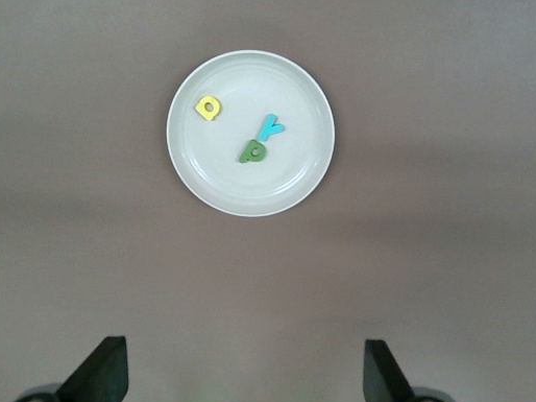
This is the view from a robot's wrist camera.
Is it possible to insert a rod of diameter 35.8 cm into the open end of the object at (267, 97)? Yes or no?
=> No.
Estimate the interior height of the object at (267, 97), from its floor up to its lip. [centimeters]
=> 1.8 cm.
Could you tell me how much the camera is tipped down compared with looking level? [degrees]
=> 70 deg.
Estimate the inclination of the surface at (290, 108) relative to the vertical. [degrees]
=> 87 deg.
